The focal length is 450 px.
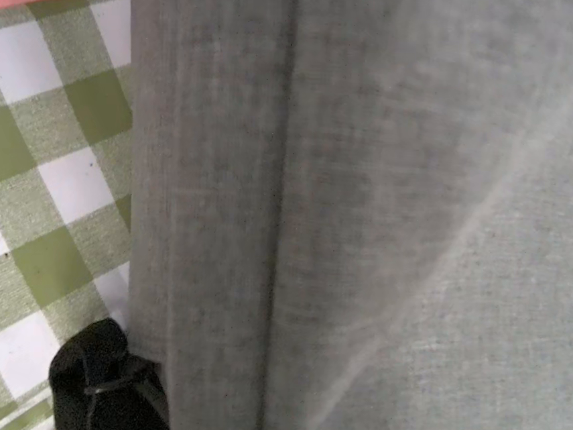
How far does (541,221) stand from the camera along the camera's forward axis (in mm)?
119

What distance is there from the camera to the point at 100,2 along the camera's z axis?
0.618 ft

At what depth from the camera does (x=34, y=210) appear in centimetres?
16.3

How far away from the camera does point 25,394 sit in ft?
0.501

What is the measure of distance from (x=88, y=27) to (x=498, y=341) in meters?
0.181

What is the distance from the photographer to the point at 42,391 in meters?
0.157

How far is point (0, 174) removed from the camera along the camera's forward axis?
15.7 centimetres

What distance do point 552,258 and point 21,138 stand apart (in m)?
0.176

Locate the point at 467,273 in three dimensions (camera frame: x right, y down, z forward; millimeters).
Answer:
(40, 13, 109)

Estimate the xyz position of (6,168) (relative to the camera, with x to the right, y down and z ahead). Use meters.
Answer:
(-0.106, -0.017, 0.158)

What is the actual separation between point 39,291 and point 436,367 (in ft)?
0.459

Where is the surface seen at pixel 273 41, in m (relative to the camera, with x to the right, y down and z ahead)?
(-0.002, -0.023, 0.067)

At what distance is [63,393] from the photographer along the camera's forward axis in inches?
5.35

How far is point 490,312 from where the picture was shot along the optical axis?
114 mm

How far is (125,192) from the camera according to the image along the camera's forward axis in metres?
0.187
